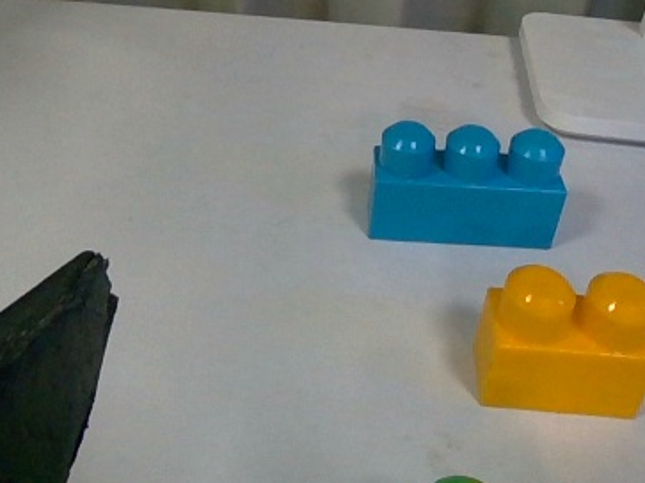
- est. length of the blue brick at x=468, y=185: 97 millimeters
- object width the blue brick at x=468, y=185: 63 millimeters
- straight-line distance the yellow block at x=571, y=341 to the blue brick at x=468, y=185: 101 millimeters
